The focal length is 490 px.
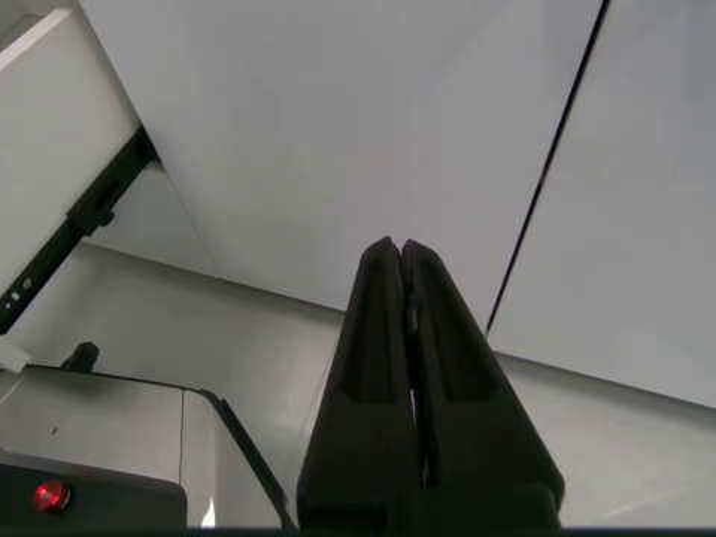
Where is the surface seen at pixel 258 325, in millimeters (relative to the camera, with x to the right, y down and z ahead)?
(-148, 86, 735)

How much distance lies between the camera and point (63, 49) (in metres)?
0.396

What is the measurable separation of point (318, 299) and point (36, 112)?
34.5 cm

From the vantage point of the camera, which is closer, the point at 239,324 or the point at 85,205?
the point at 85,205

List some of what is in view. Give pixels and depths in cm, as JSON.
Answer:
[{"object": "cabinet doors", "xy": [385, 121], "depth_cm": 35.8}]

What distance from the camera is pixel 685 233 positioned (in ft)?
1.137

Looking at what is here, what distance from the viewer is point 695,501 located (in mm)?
565

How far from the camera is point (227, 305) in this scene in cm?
76.0

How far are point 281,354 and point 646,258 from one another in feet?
1.609

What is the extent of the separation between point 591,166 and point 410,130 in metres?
0.128

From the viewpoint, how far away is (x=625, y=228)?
1.187 feet

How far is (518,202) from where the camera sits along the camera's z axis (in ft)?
1.233

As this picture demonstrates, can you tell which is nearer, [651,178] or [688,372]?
[651,178]

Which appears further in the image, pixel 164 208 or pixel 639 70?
pixel 164 208

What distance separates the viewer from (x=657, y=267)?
38.4cm

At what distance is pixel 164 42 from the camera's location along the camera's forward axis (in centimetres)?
37.4

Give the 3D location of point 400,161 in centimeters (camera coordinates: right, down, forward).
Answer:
(3.4, -8.4, 38.5)

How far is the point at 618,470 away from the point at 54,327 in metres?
0.828
